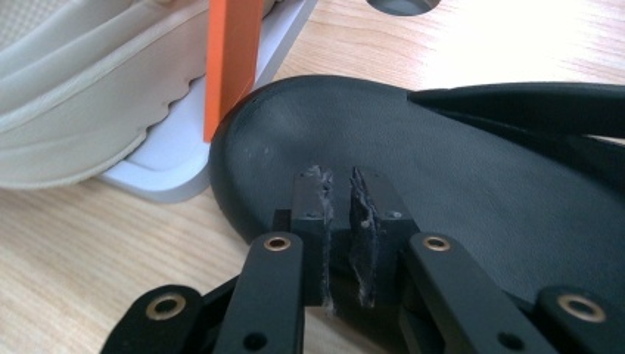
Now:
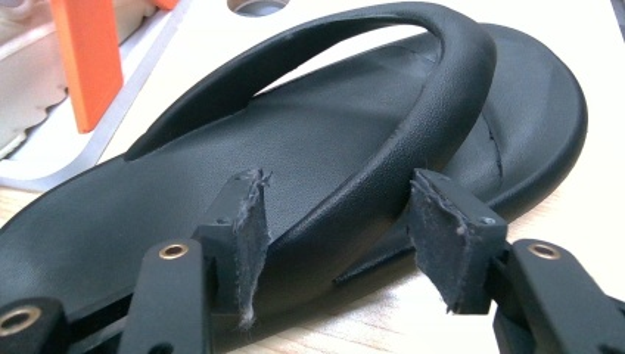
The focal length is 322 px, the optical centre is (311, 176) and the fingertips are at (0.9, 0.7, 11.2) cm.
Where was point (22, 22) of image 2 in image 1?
[166, 5]
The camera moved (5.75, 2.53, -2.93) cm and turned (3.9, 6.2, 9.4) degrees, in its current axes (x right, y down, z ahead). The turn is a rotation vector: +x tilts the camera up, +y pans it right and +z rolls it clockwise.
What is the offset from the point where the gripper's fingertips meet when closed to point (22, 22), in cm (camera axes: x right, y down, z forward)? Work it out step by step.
In image 1: (166, 5)
Lens distortion: small
Corrected for the turn = (166, 5) rotated by (-3.9, -6.2, -9.4) degrees = (102, 52)
Shift in x = 102 - 22 = 80 px
Pixels from centre = 102 - 311 = -209 px
Depth = (focal length * move right - pixels from centre * move ahead) / shift = (322 * 5.75 - (-209) * (-2.93)) / 80 = (1851.5 - 612.37) / 80 = 1239.13 / 80 = 15.5 cm
Right of the camera = (x - centre x) * depth / focal length = (22 - 311) * 15.5 / 322 = -13.9 cm
Down from the camera = (y - centre y) * depth / focal length = (22 - 176) * 15.5 / 322 = -7.4 cm
Offset = (right, down, depth) - fingertips = (-13.9, -7.4, 15.5) - (0.9, 0.7, 11.2) = (-14.8, -8.1, 4.3) cm
Between the fingers? no
